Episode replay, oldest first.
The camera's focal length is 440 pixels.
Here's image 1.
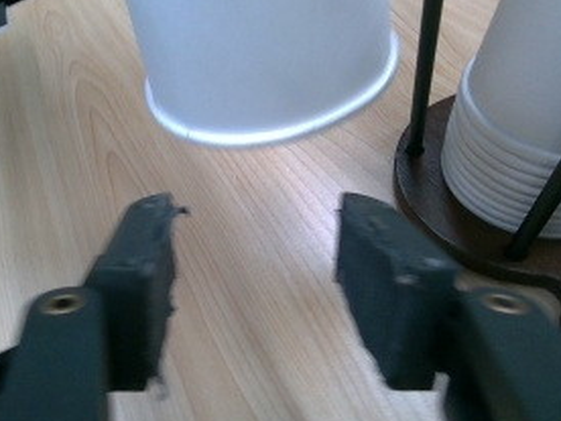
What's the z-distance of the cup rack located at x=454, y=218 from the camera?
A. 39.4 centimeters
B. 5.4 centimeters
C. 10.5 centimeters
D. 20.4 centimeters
D
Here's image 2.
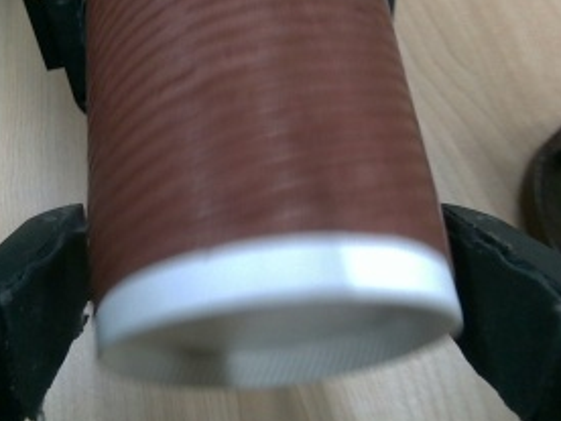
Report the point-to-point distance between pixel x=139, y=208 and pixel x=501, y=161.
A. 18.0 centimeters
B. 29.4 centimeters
A
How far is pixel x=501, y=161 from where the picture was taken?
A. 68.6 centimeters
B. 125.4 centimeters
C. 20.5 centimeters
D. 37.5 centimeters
C
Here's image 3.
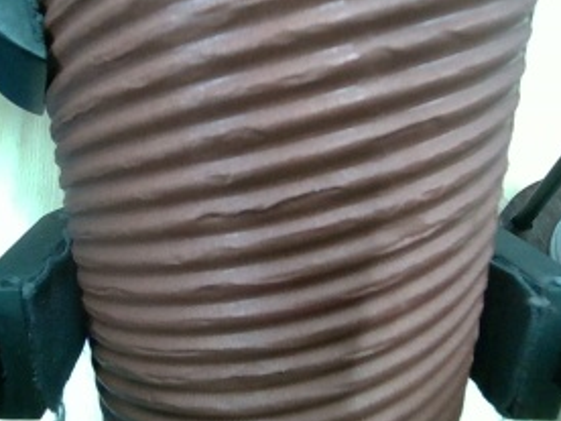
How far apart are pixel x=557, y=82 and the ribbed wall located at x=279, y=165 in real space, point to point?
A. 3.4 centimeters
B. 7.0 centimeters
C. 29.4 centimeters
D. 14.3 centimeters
C
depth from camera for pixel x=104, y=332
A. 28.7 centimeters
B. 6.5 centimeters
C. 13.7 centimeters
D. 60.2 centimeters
B
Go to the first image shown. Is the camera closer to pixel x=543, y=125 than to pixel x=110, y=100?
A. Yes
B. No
A
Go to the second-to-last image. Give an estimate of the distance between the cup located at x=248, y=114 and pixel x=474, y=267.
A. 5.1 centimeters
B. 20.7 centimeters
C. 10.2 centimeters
A
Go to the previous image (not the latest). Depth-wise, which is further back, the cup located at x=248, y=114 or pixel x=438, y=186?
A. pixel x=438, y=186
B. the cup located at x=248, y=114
A
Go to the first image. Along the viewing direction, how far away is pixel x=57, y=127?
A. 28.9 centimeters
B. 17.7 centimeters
A
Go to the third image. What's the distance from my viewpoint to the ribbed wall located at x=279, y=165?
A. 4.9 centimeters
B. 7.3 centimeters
A
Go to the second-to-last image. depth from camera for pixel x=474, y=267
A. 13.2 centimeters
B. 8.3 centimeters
B
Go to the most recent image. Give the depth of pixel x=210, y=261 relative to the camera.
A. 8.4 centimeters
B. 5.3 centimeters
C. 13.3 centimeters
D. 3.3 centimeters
B
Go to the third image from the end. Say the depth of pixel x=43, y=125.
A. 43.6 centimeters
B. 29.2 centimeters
B
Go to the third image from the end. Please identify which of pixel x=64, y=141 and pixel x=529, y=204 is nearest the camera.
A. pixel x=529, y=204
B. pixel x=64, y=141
A
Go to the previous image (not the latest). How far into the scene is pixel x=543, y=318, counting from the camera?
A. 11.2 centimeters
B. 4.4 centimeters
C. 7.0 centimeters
C
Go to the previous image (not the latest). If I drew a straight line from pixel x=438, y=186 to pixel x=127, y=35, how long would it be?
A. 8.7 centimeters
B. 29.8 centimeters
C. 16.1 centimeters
C
